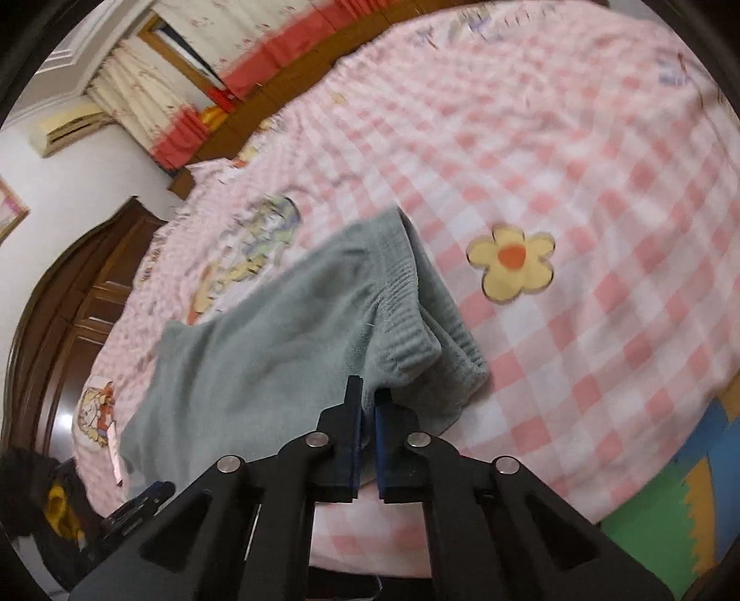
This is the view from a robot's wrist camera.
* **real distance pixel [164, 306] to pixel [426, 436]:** 71.1 cm
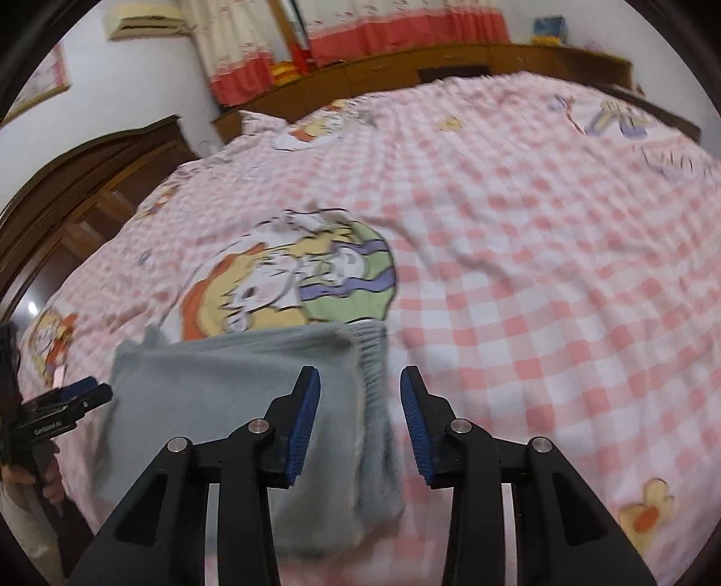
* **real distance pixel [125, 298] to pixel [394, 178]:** 54.0 cm
